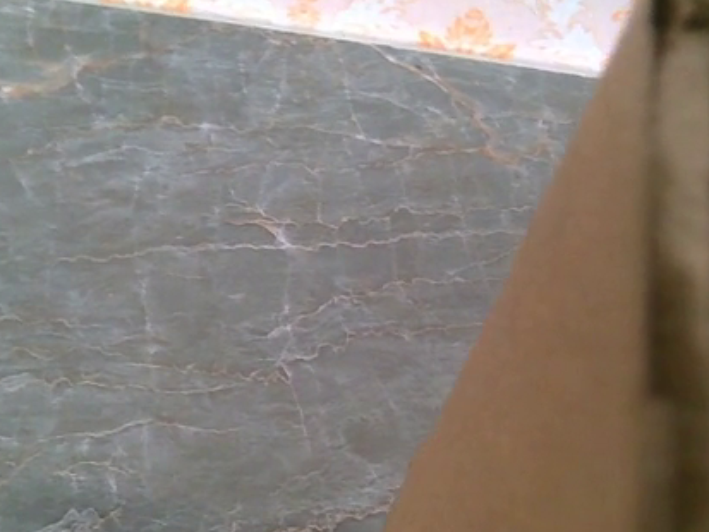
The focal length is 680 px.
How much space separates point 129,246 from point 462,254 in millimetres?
106

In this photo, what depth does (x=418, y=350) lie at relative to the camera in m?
0.199

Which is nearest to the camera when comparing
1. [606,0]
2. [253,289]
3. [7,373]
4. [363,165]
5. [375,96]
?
[7,373]

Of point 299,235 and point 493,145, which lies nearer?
point 299,235

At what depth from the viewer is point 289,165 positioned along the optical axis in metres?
0.236

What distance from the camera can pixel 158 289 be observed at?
0.202 meters

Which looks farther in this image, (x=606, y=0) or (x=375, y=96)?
(x=606, y=0)

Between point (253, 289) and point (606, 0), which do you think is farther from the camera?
point (606, 0)

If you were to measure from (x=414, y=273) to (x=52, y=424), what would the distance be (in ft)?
0.375

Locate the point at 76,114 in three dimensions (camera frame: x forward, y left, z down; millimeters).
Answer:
(240, 98, -53)

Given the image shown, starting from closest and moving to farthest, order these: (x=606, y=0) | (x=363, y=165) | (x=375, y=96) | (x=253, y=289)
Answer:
(x=253, y=289)
(x=363, y=165)
(x=375, y=96)
(x=606, y=0)

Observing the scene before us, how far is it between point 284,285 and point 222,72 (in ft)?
0.322

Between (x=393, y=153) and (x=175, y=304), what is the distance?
95 mm

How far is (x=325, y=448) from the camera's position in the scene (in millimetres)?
178

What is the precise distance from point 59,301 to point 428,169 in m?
0.129

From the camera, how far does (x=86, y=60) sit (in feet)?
0.840

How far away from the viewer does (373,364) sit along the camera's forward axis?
0.638 feet

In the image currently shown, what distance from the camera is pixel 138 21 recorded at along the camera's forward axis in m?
0.271

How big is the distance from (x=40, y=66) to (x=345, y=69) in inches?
4.48

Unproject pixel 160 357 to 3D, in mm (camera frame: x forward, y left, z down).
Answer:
(189, 55, 26)

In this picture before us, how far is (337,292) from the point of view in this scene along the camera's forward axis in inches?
8.16

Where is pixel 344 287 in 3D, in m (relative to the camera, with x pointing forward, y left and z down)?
(0.209, 0.003, 0.007)

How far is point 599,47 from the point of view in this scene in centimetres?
29.6
